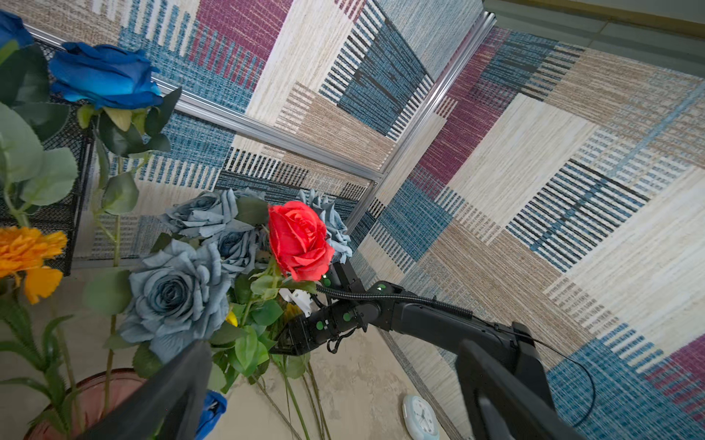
Q: Camera distance of the surface at (x=266, y=175), in m?
A: ~0.675 metres
Q: Camera distance of the surface at (x=210, y=290), in m?
A: ~0.222 metres
Q: Camera distance of the surface at (x=513, y=415), in m?
A: ~0.072 metres
Q: Camera distance of the surface at (x=194, y=280), in m?
A: ~0.214 metres
Q: Camera distance of the surface at (x=616, y=138), in m?
A: ~0.551 metres
Q: Camera distance of the surface at (x=352, y=205), in m?
A: ~1.003 metres
